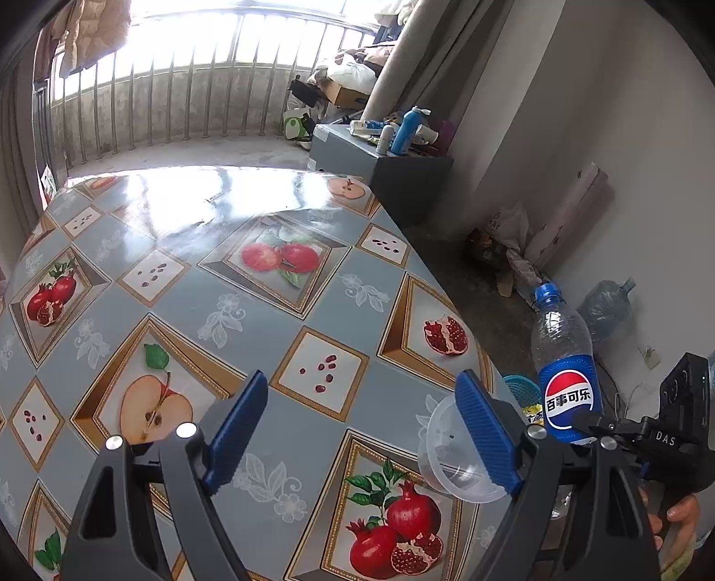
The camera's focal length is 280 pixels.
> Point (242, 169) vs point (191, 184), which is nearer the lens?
point (191, 184)
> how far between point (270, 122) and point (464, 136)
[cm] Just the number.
144.8
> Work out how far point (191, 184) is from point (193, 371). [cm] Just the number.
32.0
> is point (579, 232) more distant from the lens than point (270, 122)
nope
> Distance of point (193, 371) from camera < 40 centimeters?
yep
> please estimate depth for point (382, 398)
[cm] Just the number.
23.1
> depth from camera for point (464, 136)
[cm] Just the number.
117.3
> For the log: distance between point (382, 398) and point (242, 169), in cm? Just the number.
43.0
